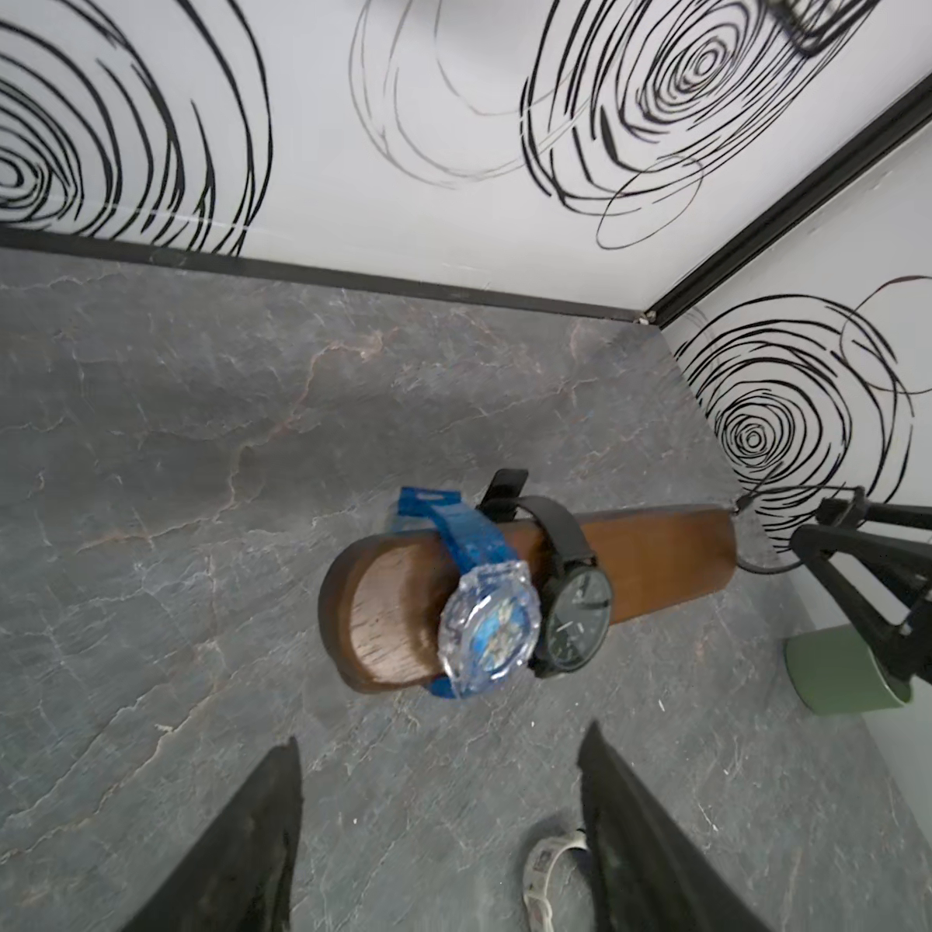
[request] Distance between end-effector fingertips and the blue watch at 492,613?
A: 31.9 cm
B: 15.2 cm
C: 7.3 cm
[reply] C
